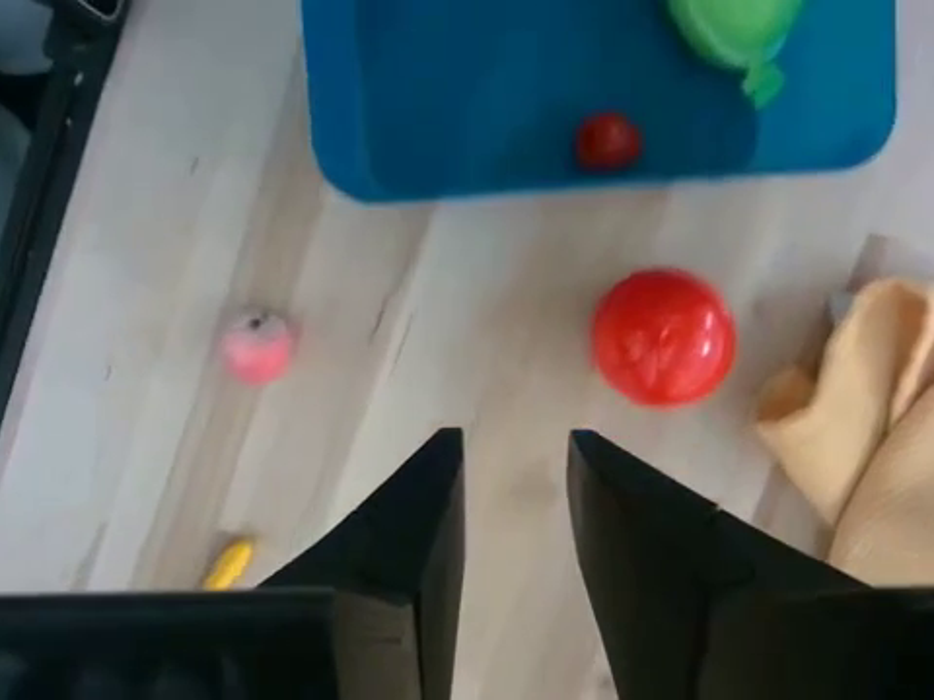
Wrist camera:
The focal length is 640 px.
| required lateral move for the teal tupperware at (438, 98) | left |
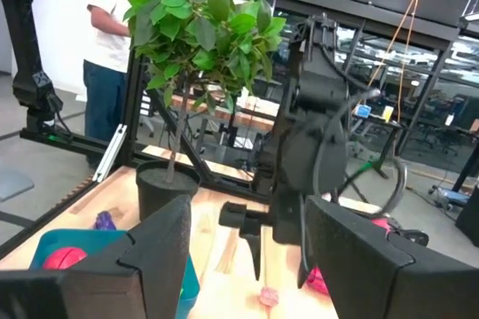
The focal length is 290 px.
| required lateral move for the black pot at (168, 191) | left |
